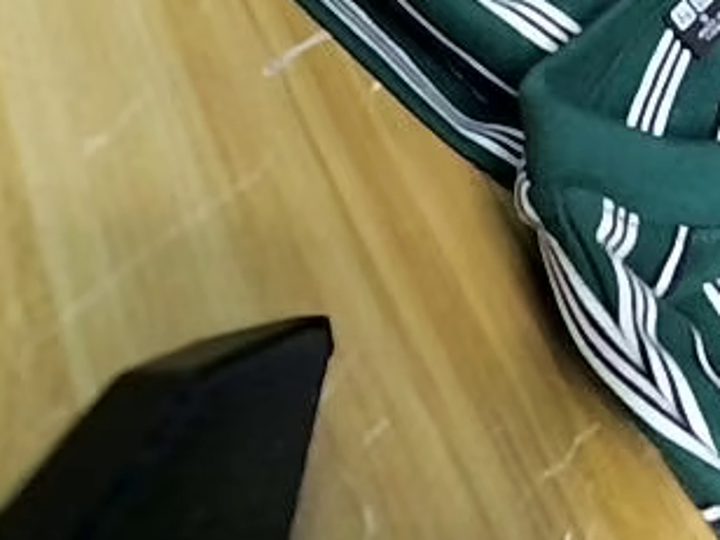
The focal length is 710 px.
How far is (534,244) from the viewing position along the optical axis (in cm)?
18.6

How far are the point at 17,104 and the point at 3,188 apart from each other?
0.068ft

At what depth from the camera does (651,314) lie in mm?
162

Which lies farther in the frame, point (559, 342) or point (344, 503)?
point (559, 342)

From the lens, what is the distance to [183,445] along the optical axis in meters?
0.07

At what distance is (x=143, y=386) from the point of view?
0.261ft

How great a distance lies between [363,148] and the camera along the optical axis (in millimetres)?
179

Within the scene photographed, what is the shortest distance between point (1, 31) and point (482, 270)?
4.34 inches

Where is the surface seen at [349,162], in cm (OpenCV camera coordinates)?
(-0.2, -2.6, 17.4)

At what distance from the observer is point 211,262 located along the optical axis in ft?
0.46

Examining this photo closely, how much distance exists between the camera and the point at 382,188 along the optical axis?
17.3 centimetres

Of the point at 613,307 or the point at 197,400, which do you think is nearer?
the point at 197,400

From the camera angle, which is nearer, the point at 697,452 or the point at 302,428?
the point at 302,428

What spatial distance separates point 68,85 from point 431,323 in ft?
0.28

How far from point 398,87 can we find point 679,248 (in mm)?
88

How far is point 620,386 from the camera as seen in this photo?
14.7cm

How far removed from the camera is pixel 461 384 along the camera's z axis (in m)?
0.15

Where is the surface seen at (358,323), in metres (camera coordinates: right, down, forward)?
(0.000, 0.011, 0.145)

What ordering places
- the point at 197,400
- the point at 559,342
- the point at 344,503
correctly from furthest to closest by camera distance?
the point at 559,342 > the point at 344,503 > the point at 197,400

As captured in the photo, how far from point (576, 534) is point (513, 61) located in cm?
12.4

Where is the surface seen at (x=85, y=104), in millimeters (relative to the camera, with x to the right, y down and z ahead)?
(-53, -32, 151)

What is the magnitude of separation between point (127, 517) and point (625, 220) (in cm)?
14.3

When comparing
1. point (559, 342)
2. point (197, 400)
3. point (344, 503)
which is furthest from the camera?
point (559, 342)
